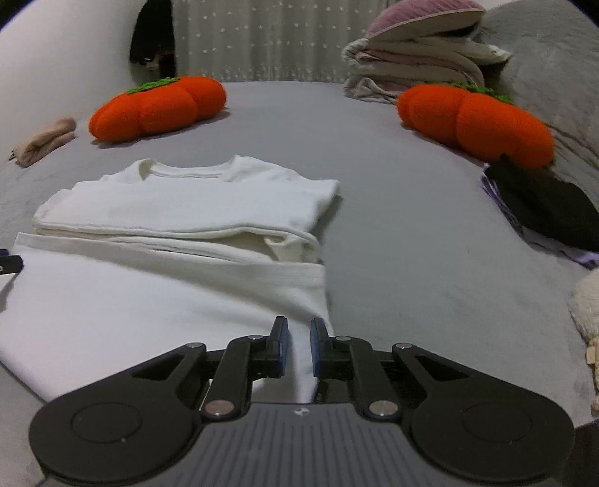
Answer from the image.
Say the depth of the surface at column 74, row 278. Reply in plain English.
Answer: The surface at column 74, row 278 has a depth from the camera of 0.183 m.
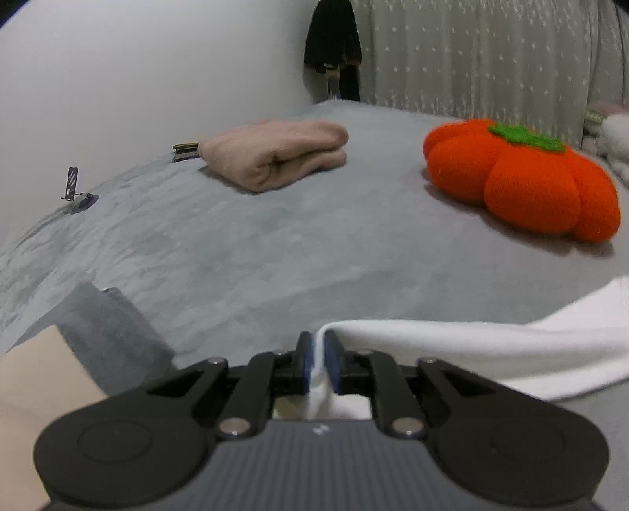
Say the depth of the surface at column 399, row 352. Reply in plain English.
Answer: The surface at column 399, row 352 has a depth from the camera of 0.176 m.
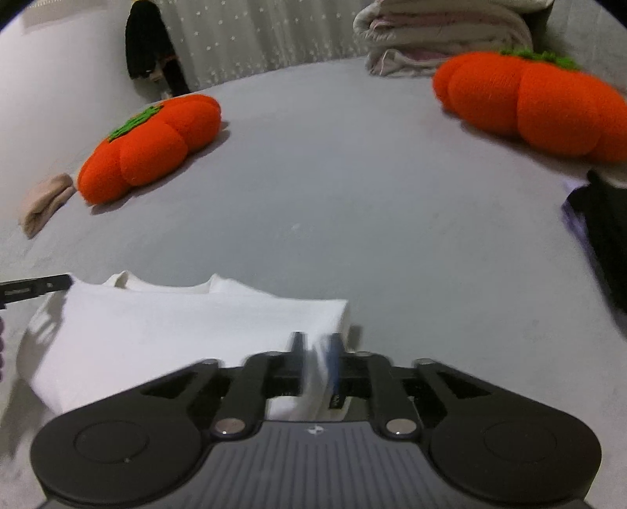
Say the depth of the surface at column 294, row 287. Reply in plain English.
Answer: The surface at column 294, row 287 has a depth from the camera of 0.237 m.
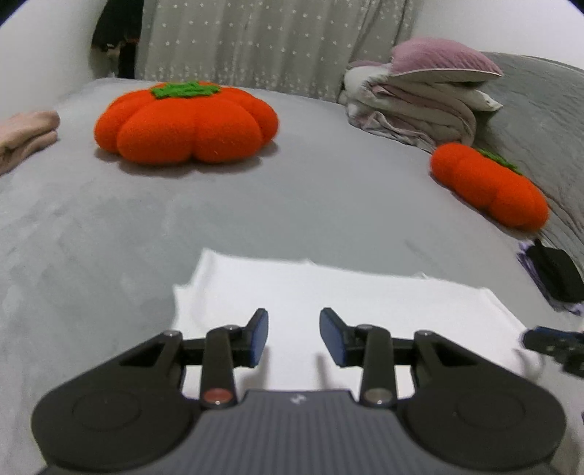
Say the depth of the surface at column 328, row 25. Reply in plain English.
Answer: The surface at column 328, row 25 has a depth from the camera of 1.686 m.
